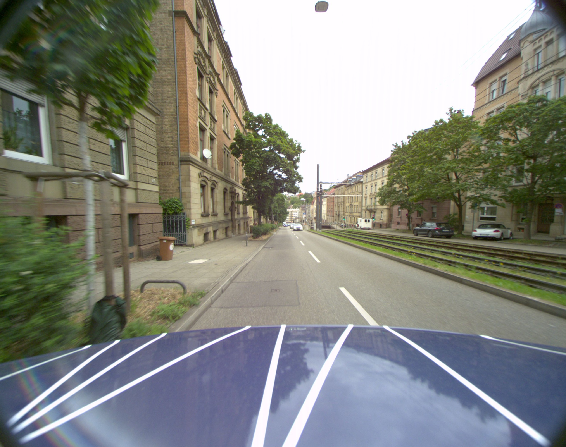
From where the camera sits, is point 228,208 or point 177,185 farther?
point 228,208

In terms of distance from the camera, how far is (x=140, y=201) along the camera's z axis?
7254mm

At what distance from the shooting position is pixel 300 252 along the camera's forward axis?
10868 mm

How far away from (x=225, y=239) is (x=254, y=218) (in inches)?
636

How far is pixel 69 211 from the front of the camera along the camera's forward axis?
15.7 ft

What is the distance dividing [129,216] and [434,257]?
1209 cm

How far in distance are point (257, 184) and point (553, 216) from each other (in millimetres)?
27370

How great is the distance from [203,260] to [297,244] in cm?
759

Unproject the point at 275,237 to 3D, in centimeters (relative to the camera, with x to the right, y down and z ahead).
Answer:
(-100, 136, 2235)

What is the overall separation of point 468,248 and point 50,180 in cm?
1696

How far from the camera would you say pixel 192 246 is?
36.6ft

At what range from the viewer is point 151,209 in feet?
25.4

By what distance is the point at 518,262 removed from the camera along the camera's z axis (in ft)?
24.4

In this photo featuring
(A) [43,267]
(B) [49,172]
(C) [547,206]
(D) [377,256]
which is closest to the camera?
(A) [43,267]

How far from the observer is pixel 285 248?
13054mm

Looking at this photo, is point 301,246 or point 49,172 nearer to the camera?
point 49,172

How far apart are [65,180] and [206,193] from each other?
8.94 metres

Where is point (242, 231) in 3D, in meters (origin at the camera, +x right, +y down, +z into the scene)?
(-4.98, 0.65, 23.77)

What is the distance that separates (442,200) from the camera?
81.2ft

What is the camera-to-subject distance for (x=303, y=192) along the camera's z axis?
17468 millimetres

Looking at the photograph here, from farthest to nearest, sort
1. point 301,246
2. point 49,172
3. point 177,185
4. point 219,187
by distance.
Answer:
point 219,187, point 301,246, point 177,185, point 49,172

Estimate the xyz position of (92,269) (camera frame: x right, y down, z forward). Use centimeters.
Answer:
(-192, 44, 200)

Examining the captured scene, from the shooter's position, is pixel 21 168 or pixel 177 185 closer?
pixel 21 168
